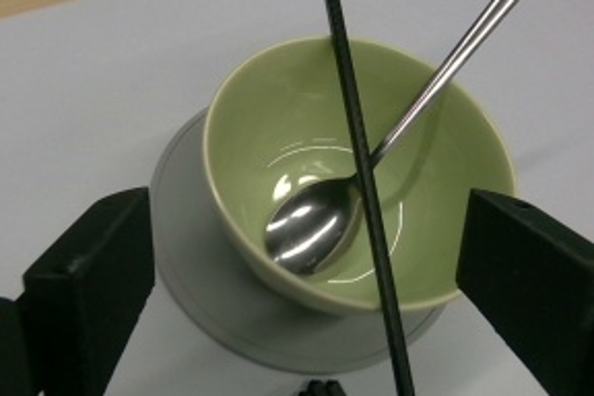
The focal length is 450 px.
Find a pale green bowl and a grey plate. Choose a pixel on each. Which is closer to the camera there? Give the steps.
Pale green bowl: at (275, 126), depth ~ 21.6 cm
Grey plate: at (295, 339), depth ~ 19.5 cm
Depths: 19.5 < 21.6
Closer to the camera: grey plate
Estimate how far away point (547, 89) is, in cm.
30.8
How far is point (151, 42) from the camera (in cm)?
28.0
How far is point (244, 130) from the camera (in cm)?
20.0
